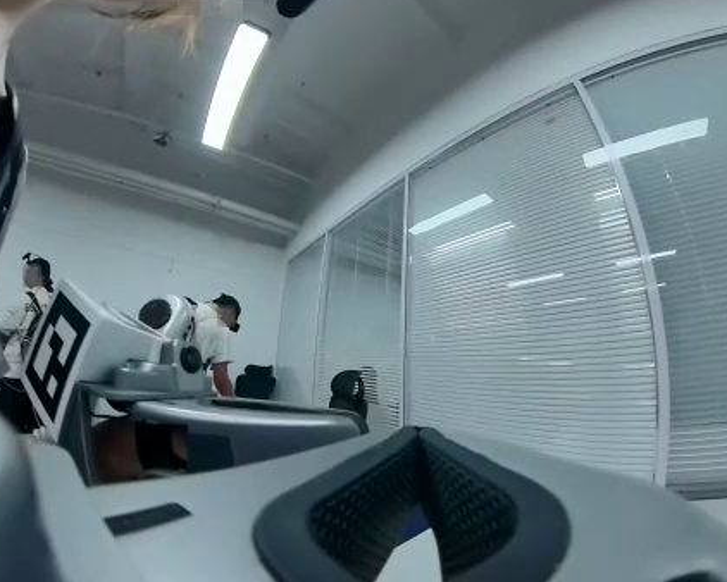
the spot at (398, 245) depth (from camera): 151.3 centimeters.
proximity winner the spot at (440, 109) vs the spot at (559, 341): The spot at (559, 341).
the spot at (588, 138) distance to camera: 67.9 centimeters.
